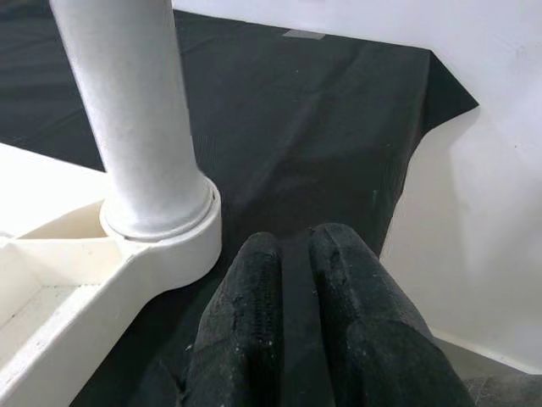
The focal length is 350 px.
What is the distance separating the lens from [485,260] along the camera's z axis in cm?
68.5

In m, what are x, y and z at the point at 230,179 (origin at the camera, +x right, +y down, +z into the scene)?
(-0.038, -0.023, 0.288)

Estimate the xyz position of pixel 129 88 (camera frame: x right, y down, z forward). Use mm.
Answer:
(-61, -48, 141)

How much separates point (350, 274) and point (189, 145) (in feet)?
0.407

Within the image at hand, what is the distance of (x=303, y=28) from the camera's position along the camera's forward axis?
1.897ft

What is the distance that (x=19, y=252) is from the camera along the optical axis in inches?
7.35

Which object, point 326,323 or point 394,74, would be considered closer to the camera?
point 326,323

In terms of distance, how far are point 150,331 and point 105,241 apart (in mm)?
53

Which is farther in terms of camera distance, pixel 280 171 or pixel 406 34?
pixel 406 34

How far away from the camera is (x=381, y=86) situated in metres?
0.422

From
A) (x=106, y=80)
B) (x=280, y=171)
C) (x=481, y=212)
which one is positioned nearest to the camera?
(x=106, y=80)

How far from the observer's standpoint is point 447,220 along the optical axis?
658 millimetres

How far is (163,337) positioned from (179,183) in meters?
0.080

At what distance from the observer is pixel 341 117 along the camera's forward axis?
1.213ft

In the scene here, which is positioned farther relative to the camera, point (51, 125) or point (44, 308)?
point (51, 125)

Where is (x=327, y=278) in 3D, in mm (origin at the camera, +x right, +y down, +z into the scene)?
(11, 15, 74)

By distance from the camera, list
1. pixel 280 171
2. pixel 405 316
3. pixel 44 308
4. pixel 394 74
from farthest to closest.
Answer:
1. pixel 394 74
2. pixel 280 171
3. pixel 44 308
4. pixel 405 316

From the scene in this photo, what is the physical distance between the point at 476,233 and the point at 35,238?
0.689 m

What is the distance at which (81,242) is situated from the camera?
17.6 centimetres

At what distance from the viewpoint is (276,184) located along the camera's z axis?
0.937ft

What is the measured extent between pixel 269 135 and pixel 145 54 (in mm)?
206

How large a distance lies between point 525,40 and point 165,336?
1.786ft

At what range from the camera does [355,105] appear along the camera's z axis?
389mm
